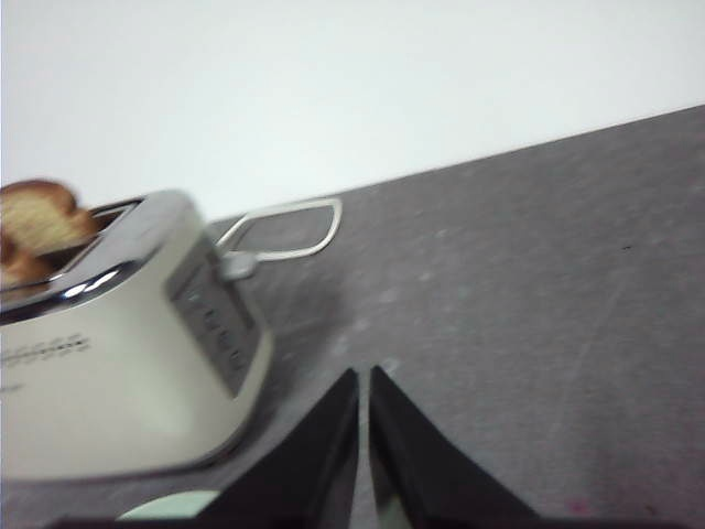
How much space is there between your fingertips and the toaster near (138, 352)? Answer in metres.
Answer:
around 0.242m
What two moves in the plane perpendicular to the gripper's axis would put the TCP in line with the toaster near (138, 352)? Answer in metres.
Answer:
0.142m left / 0.095m down
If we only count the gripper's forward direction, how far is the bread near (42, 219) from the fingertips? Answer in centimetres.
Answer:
around 25.8cm
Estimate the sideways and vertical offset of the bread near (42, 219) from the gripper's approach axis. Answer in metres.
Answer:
0.240m left / 0.034m down
